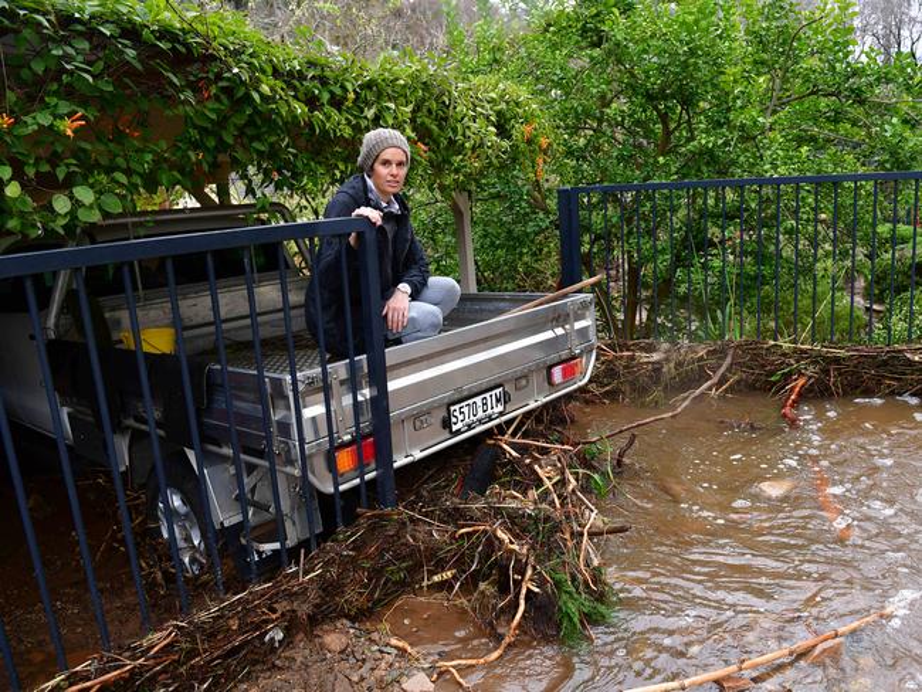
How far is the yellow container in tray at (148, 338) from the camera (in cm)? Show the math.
Endpoints: (119, 339), (176, 339)
Actual size ≈ 30.5 cm
Size in pixels = 176 − 119 = 57 px
Focal length ≈ 720 px
Depth = focal length × actual size ÷ size in pixels = 720 × 30.5 ÷ 57 = 385.3 cm
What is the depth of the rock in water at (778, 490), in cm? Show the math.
Endpoints: (756, 487), (795, 485)
Actual size ≈ 21.0 cm
Size in pixels = √((795 − 756)² + (487 − 485)²) = 39 px
Depth = focal length × actual size ÷ size in pixels = 720 × 21.0 ÷ 39 = 387.7 cm
